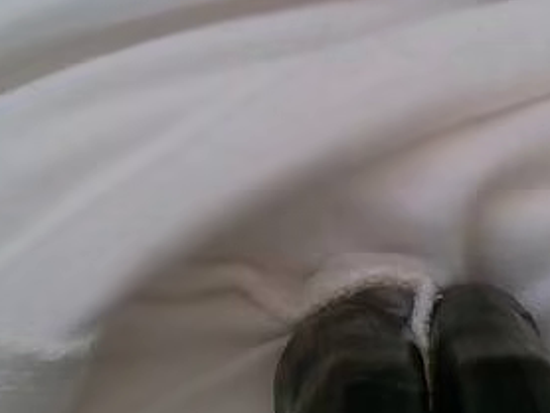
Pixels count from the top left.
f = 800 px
### From where this photo was taken, how far away is the spot at pixel 317,224?
About 9.4 cm.

### Camera distance of the spot at pixel 42,388?
About 7.8 cm.

### Give me the depth of the spot at pixel 422,34.
About 9.8 cm.

### Please compute the straight-line distance between the spot at pixel 471,105 and the spot at pixel 317,224.
About 2.3 cm.

### How far back from the lens is the spot at pixel 471,105?
About 9.6 cm.

